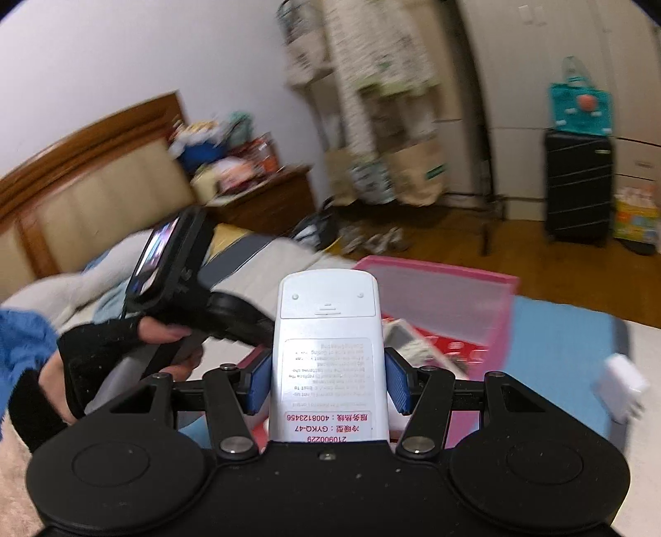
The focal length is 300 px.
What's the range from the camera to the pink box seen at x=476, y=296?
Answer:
31.7cm
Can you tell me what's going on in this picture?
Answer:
In a bedroom, a black gripper holds up a white device with a printed label above a bed with a pink bin on it, while a person's hand holds another piece of black equipment on the left.
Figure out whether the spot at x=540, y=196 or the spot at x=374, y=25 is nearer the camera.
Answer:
the spot at x=374, y=25
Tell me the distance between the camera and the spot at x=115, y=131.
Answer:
93.2cm
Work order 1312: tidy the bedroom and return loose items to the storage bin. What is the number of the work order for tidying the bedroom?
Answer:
The work order number is 1312.
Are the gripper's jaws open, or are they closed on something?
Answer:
The jaws are closed on a white device, holding it between their blue pads.
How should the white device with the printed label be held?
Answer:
Gently, by its sides
